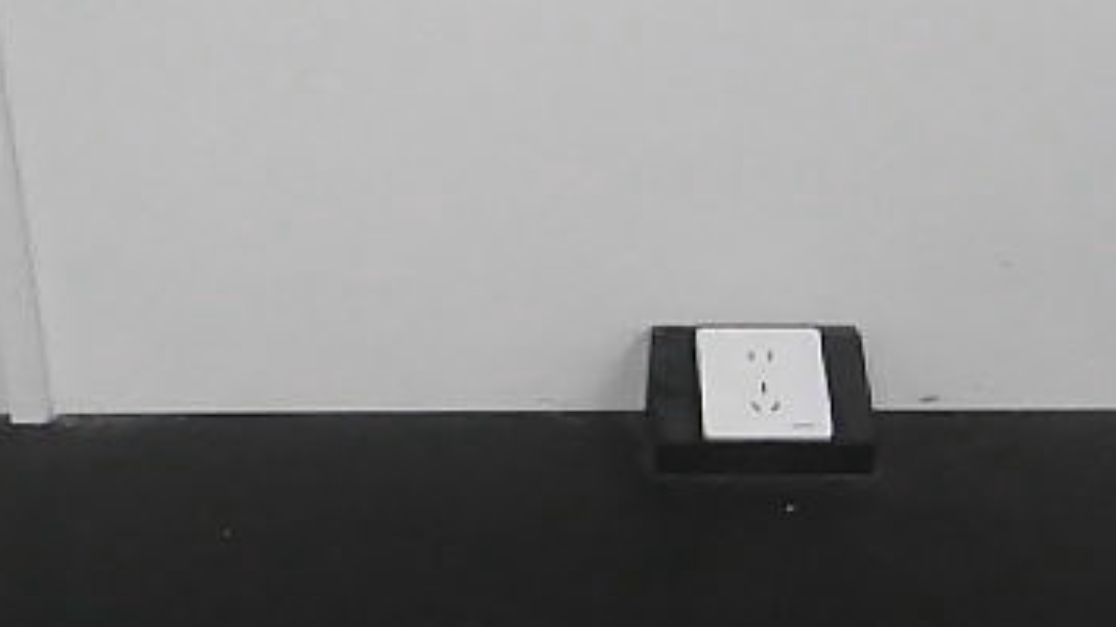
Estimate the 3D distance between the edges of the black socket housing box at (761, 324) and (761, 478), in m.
0.109
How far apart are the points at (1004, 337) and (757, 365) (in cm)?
18.6
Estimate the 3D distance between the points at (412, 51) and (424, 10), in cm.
2.8
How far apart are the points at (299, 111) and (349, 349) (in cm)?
17.4
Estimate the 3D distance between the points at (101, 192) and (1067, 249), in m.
0.652
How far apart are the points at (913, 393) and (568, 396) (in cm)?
24.3
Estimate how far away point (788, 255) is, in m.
1.054
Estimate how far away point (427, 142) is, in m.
1.024
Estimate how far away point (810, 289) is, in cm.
107.0
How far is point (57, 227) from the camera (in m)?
1.041
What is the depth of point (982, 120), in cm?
101.9
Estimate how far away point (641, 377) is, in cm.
109.7
